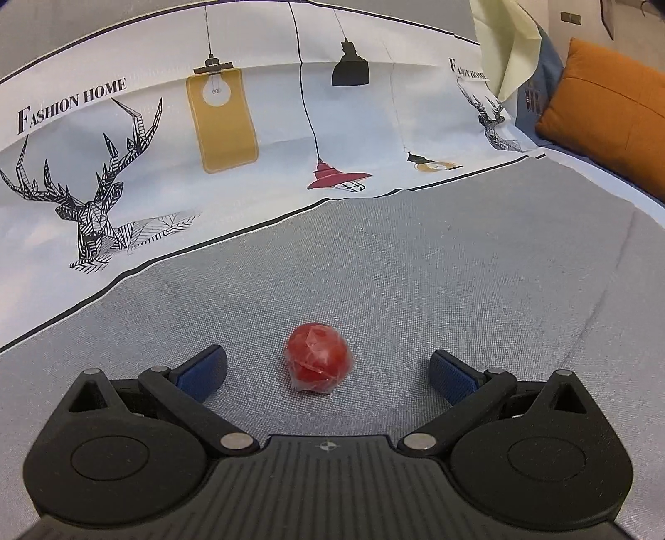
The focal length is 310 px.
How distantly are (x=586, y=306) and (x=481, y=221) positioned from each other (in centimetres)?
11.7

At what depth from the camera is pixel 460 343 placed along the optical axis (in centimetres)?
14.3

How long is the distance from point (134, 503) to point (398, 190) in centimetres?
29.6

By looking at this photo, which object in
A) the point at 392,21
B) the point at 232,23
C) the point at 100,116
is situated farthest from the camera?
the point at 392,21

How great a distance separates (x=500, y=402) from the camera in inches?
2.80

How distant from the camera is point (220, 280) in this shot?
0.612 ft

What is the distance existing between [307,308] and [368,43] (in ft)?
1.17

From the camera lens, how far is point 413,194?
0.28 meters

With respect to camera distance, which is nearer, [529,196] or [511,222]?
[511,222]

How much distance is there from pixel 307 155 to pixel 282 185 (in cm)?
5.6

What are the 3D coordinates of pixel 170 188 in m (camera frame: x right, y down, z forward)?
(-0.151, -0.086, 0.259)

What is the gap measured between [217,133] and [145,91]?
9.1cm

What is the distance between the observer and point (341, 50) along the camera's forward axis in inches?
11.74

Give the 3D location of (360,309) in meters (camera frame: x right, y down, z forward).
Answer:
(0.016, 0.016, 0.166)

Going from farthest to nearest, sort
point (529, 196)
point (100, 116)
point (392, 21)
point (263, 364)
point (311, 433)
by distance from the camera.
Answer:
point (392, 21) > point (529, 196) > point (100, 116) > point (263, 364) > point (311, 433)

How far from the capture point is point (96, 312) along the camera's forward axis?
16.5cm

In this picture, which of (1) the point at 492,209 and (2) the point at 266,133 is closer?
(1) the point at 492,209

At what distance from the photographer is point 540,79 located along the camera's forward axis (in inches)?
23.09

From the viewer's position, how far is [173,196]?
0.848 ft

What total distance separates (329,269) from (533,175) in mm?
352

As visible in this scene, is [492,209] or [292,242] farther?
[492,209]

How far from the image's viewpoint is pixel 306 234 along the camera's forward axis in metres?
0.23

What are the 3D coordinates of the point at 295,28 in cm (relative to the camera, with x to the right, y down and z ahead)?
(-3.8, -28.0, 26.3)
